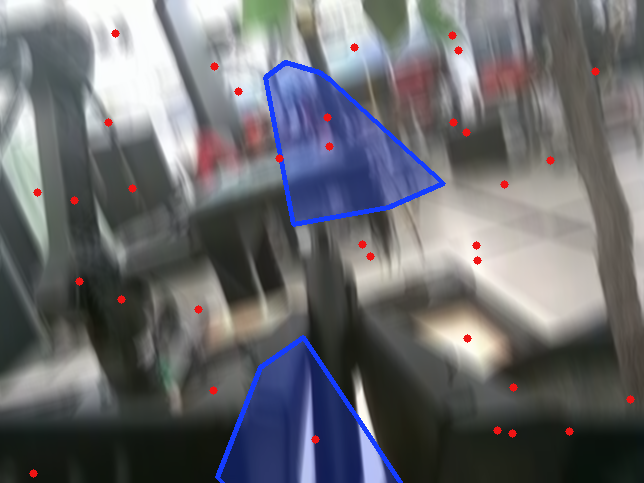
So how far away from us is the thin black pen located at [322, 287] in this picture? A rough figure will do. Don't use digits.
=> four inches
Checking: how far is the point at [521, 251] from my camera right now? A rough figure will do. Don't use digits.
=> one hundred two inches
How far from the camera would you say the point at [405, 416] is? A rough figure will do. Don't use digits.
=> three inches
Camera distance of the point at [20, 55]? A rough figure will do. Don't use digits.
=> fifteen inches
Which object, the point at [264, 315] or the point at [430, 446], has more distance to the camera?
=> the point at [264, 315]
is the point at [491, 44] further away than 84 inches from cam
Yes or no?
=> yes
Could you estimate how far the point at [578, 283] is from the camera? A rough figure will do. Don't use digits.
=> eighty-two inches
